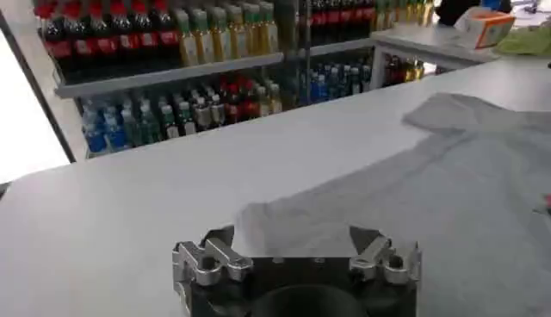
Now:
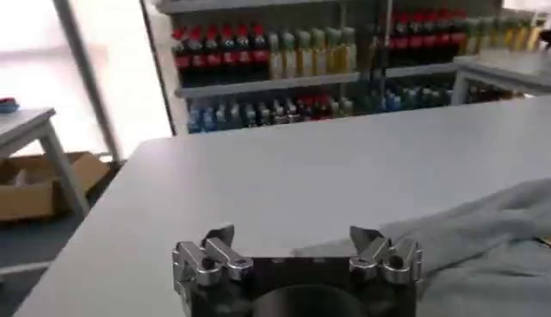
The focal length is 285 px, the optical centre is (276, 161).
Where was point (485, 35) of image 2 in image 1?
[391, 11]
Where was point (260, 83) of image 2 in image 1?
[172, 72]
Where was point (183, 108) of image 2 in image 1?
[73, 111]
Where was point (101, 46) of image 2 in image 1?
out of view
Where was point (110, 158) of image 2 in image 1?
out of view
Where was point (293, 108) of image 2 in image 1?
[216, 98]
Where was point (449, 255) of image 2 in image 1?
[532, 292]
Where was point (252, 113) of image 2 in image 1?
[168, 107]
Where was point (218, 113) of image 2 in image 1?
[123, 112]
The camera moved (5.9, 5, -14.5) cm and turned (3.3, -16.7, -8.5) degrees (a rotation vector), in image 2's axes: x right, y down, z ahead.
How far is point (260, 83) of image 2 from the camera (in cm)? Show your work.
In image 1: (172, 72)
Lens distortion: small
Corrected for the turn = (172, 72) rotated by (-3.3, 16.7, 8.5) degrees = (272, 87)
Shift in x = 272 − 260 = 12 px
Pixels from centre = 272 − 276 = -4 px
Depth = (focal length × move right − pixels from centre × move ahead) ÷ shift = (285 × 5.9 − (-4) × (-14.5)) ÷ 12 = (1681.5 − 58) ÷ 12 = 1623.5 ÷ 12 = 135.3 cm
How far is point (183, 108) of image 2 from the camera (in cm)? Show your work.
In image 1: (73, 111)
Lens distortion: small
Corrected for the turn = (73, 111) rotated by (-3.3, 16.7, 8.5) degrees = (187, 114)
Shift in y = 114 − 108 = 6 px, too small to triangulate
Depth ≈ 161.4 cm
